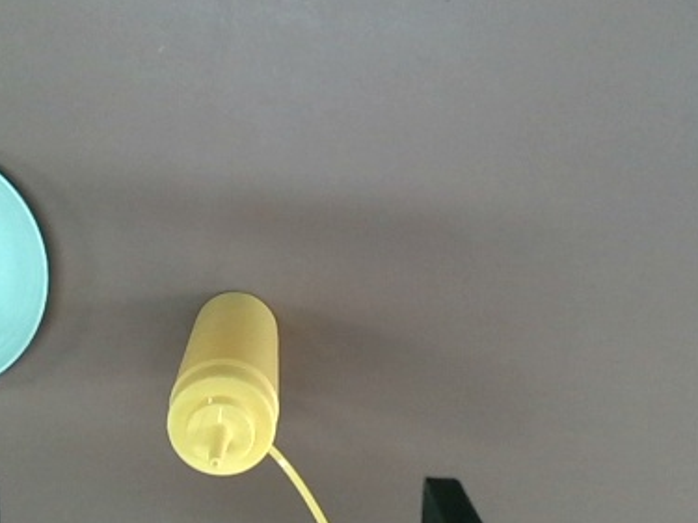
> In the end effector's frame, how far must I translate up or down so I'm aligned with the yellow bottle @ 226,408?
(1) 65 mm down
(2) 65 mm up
1
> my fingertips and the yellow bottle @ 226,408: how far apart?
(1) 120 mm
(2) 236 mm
2
